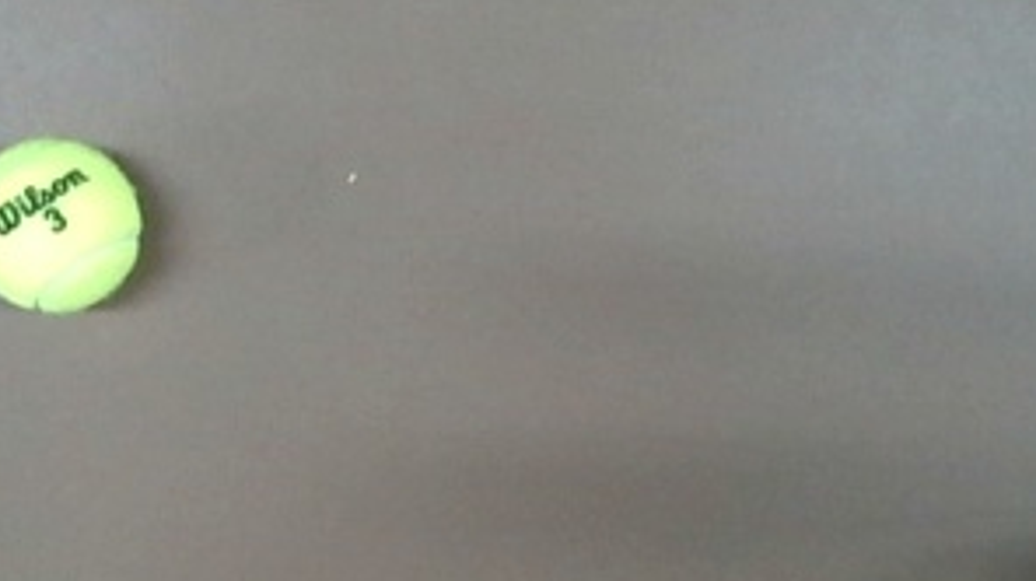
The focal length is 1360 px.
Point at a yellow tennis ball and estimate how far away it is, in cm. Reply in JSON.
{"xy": [50, 229], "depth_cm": 51.4}
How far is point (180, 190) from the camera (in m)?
0.57
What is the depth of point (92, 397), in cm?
58.4
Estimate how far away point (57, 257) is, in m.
0.52
